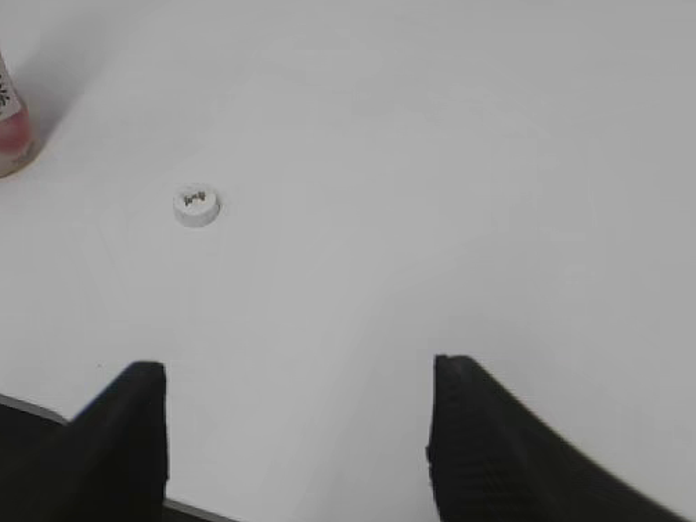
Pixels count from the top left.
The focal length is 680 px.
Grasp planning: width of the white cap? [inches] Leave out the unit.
1
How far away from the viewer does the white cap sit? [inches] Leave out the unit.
17
